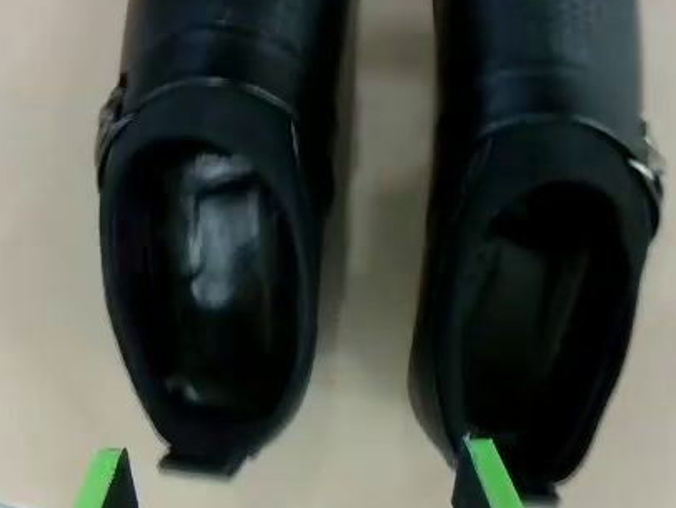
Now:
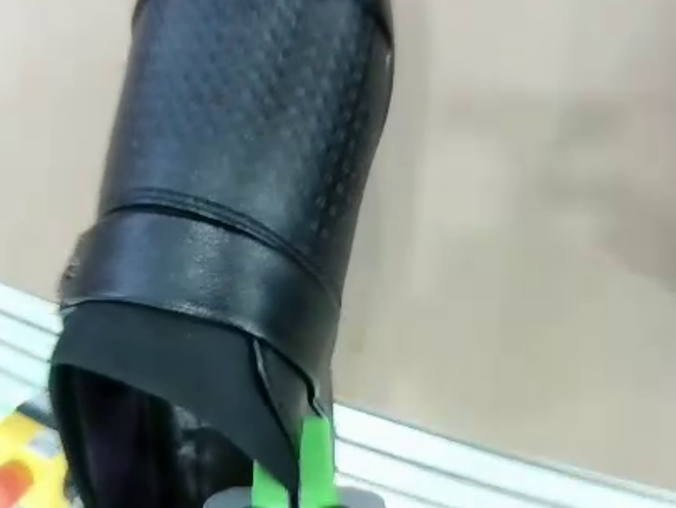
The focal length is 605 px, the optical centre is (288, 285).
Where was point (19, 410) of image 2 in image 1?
out of view
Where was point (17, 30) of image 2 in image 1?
out of view
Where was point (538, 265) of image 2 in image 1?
hidden
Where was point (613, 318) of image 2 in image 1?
[309, 430]
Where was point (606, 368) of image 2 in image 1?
[317, 473]
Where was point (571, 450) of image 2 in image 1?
out of view
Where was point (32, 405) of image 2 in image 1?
out of view
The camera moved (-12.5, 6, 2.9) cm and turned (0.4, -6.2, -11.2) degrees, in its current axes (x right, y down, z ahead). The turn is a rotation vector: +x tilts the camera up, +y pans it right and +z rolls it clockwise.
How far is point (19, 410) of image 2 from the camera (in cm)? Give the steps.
In image 1: out of view, so can't triangulate
Depth by eye: about 52.8 cm
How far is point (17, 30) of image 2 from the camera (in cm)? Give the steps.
In image 1: out of view, so can't triangulate
Depth by eye: about 29.5 cm
